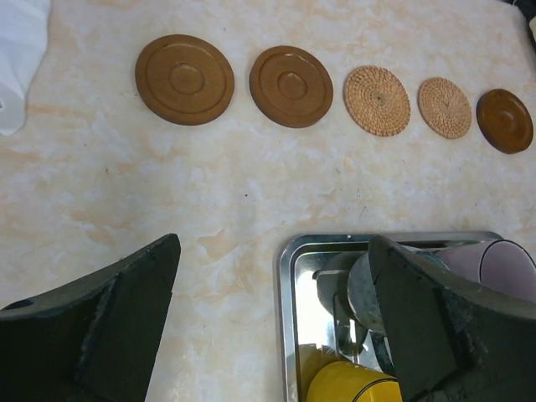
Determine whether the woven coaster @ 377,100 is wider than 0.06 m. Answer: yes
Planning a pinch grasp on the wood coaster @ 185,79: how wide is it? Report lengths in m. Answer: 0.108 m
